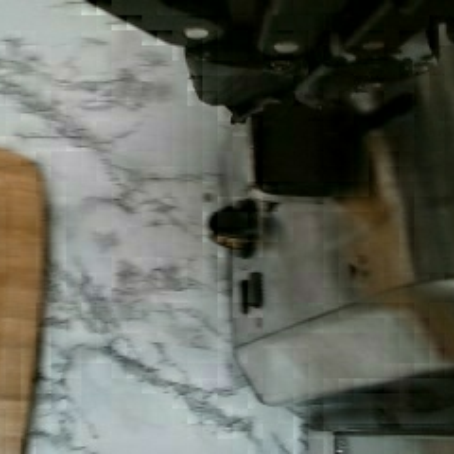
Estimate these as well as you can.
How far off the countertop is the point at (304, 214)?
About 0.112m.
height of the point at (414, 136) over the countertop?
About 0.166m.
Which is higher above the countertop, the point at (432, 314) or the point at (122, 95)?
The point at (432, 314).
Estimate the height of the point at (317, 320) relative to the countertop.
About 0.112m.
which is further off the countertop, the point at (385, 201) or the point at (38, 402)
The point at (385, 201).
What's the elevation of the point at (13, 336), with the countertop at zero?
About 0.019m.
